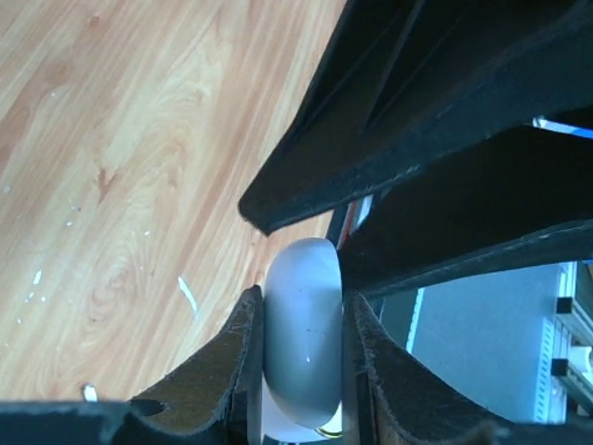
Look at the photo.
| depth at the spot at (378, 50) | 14.1 centimetres |
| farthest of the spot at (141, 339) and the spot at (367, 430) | the spot at (141, 339) |
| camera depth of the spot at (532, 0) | 11.4 centimetres |
